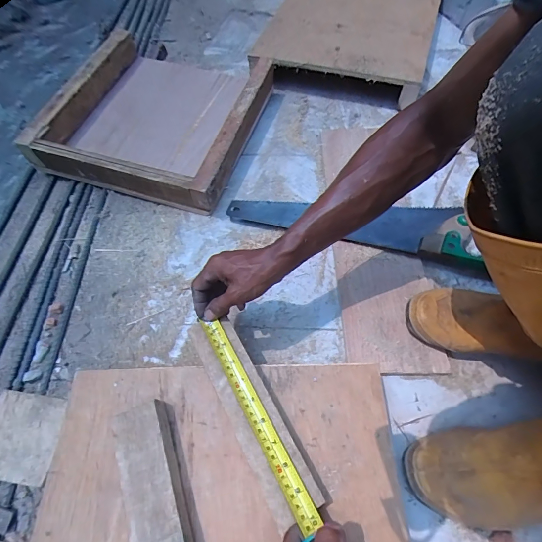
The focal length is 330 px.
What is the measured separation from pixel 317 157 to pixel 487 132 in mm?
496

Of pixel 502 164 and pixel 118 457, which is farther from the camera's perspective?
pixel 118 457

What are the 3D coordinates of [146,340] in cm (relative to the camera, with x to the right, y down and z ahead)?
(-20.3, 11.5, 54.0)

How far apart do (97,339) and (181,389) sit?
20.8cm

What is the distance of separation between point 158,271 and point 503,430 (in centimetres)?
56.3

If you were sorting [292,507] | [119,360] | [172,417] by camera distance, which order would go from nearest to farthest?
[292,507] < [172,417] < [119,360]

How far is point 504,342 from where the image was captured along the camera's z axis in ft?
1.472

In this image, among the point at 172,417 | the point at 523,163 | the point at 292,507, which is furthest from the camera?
the point at 172,417

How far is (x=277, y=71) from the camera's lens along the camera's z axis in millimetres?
782

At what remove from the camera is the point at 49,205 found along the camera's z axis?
689mm

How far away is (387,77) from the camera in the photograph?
73.7 centimetres

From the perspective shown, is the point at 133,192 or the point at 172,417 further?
the point at 133,192

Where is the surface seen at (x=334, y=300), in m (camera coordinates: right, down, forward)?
(0.106, 0.051, 0.555)

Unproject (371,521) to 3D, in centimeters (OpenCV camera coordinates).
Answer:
(10.8, 27.1, 35.5)

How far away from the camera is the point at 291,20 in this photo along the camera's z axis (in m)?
0.860

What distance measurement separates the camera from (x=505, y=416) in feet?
1.508

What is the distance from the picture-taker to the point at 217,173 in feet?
2.059

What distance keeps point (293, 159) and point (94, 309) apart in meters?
0.496

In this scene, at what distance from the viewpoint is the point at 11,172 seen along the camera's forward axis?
75.4 centimetres

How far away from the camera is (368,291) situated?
54.9 cm

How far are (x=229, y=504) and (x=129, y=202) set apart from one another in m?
0.568

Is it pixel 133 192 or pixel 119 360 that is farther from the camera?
pixel 133 192

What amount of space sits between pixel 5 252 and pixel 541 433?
0.890 meters
